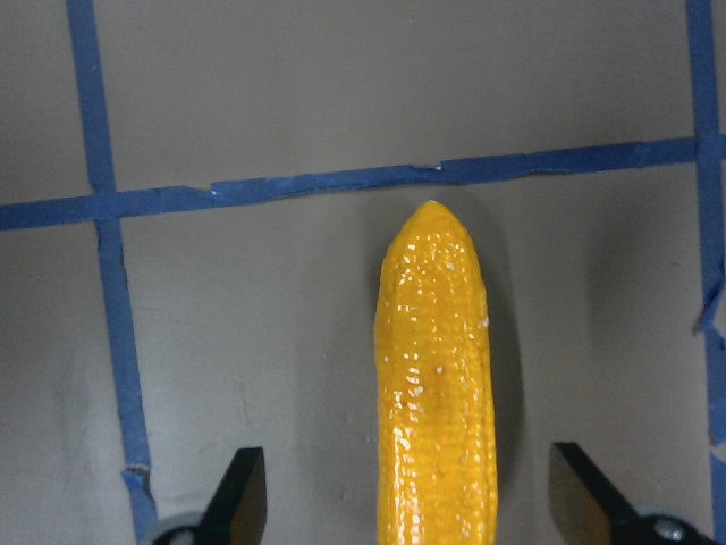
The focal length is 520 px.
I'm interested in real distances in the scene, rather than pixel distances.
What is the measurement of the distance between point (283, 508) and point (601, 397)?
135 millimetres

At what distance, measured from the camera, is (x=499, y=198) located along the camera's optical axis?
0.20 metres

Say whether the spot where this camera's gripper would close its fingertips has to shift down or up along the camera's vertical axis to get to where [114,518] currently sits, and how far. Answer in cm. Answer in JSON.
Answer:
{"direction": "down", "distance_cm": 4.0}

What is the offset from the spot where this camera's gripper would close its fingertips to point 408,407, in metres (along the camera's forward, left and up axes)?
(0.014, -0.002, 0.014)

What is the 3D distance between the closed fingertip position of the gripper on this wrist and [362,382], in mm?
52

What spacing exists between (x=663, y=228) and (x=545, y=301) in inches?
2.12

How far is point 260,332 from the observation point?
20.5 centimetres

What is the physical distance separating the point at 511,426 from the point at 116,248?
170 millimetres

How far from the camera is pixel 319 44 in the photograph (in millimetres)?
196

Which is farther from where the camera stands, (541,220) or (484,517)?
(541,220)

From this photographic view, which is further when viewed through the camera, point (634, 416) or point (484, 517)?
point (634, 416)

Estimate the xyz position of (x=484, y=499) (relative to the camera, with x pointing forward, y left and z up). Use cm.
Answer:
(17.5, -3.8, -7.7)

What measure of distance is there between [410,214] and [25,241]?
148 mm

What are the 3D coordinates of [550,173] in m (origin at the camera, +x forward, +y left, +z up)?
(0.202, -0.070, 0.037)

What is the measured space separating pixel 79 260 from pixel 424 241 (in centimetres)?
13.2

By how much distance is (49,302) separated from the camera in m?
0.20

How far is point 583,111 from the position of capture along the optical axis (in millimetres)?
200

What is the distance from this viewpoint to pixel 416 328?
0.570 feet

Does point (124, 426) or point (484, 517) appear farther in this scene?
point (124, 426)

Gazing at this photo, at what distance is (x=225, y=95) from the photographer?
19.7cm

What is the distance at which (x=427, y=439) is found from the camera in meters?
0.17

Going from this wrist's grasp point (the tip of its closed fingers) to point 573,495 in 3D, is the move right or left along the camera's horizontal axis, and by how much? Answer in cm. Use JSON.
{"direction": "right", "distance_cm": 4.0}

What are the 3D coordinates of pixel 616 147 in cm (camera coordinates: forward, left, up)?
(20.1, -9.5, 4.7)

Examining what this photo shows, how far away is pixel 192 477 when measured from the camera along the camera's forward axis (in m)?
0.21

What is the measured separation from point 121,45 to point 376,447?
0.597ft
